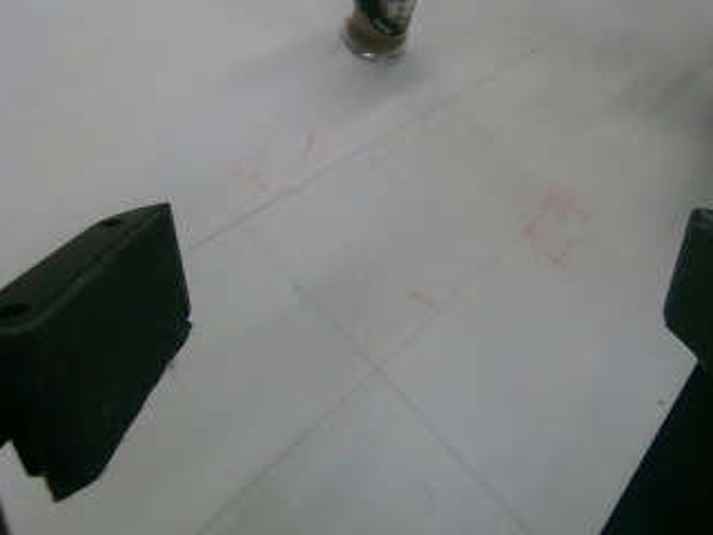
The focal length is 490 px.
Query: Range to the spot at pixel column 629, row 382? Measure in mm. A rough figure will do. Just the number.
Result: 219
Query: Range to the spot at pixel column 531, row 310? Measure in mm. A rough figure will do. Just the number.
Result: 230
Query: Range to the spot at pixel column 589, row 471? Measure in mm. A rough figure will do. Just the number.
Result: 194
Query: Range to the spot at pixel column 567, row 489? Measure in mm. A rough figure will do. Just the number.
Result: 189
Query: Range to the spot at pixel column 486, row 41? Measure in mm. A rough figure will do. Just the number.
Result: 339
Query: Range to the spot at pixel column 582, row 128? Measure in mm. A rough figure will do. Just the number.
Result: 309
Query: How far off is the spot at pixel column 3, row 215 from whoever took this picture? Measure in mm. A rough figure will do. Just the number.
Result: 207
